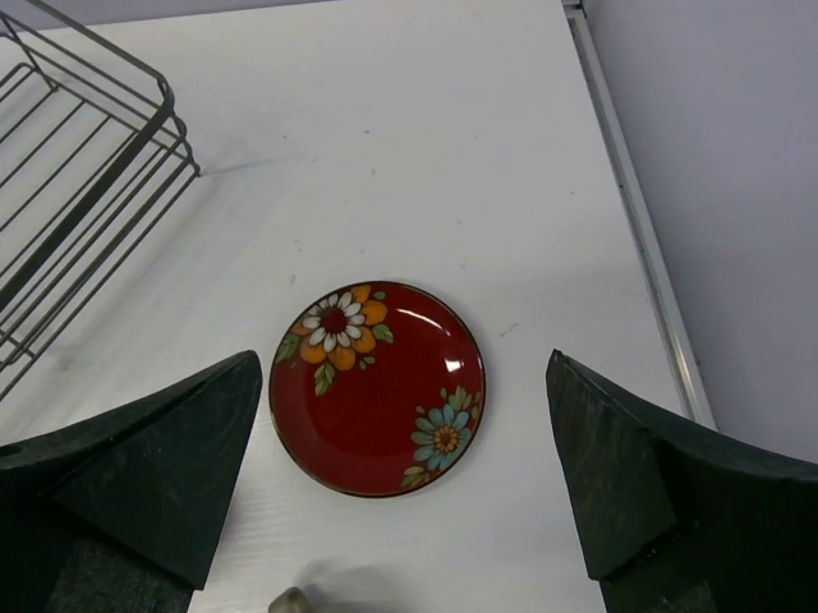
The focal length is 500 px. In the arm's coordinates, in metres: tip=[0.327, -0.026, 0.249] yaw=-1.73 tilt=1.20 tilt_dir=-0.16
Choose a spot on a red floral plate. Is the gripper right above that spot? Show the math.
Red floral plate: at (378, 379)
Where the gripper would land: (417, 431)
Offset right in the picture ≈ -0.029 m
Offset up in the picture ≈ 0.038 m
Picture right, in the arm's axes = (cos(yaw), sin(yaw)) = (cos(-1.73), sin(-1.73)) = (-0.159, -0.987)
Picture up, in the arm's axes = (-sin(yaw), cos(yaw)) = (0.987, -0.159)
Move = offset right · picture right + offset up · picture up = -0.029 · (-0.159, -0.987) + 0.038 · (0.987, -0.159) = (0.042, 0.023) m
New position = tip + move = (0.327, -0.026) + (0.042, 0.023) = (0.369, -0.003) m
Distance to move = √(0.042² + 0.023²) = 0.048 m
Lined up (within 0.02 m)? 0.048 ≥ 0.02, so no
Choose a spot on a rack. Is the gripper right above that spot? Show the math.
Rack: at (97, 160)
Where the gripper would land: (417, 431)
Offset right in the picture ≈ -0.285 m
Offset up in the picture ≈ 0.232 m
Picture right, in the arm's axes = (cos(yaw), sin(yaw)) = (cos(-1.73), sin(-1.73)) = (-0.159, -0.987)
Picture up, in the arm's axes = (-sin(yaw), cos(yaw)) = (0.987, -0.159)
Move = offset right · picture right + offset up · picture up = -0.285 · (-0.159, -0.987) + 0.232 · (0.987, -0.159) = (0.274, 0.244) m
New position = tip + move = (0.327, -0.026) + (0.274, 0.244) = (0.601, 0.218) m
Distance to move = √(0.274² + 0.244²) = 0.367 m
Lined up (within 0.02 m)? 0.367 ≥ 0.02, so no
